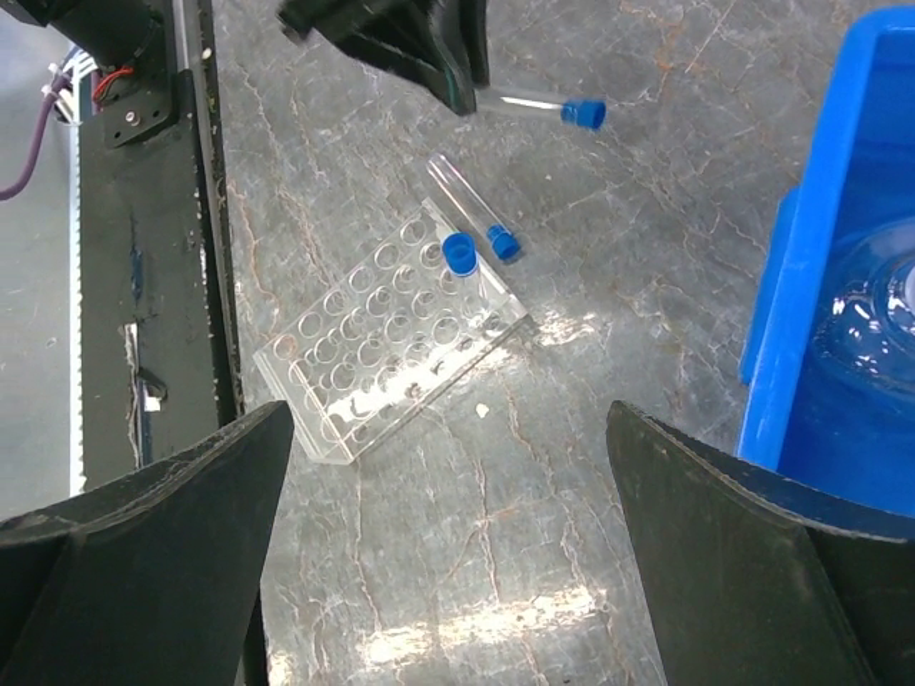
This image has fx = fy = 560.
Compute the distance along the gripper's forward axis from the finger tips to the tube at 586,113.
[A] 0.067 m
[B] 0.164 m
[C] 0.258 m
[D] 0.105 m
[B]

find the forward offset of the blue plastic bin at 855,189 from the fingertips along the gripper's axis
[A] 0.137 m
[B] 0.238 m
[C] 0.413 m
[D] 0.079 m
[A]

hand lined up w/ the tube at 586,113 to within 0.03 m?
[A] No
[B] Yes
[A]

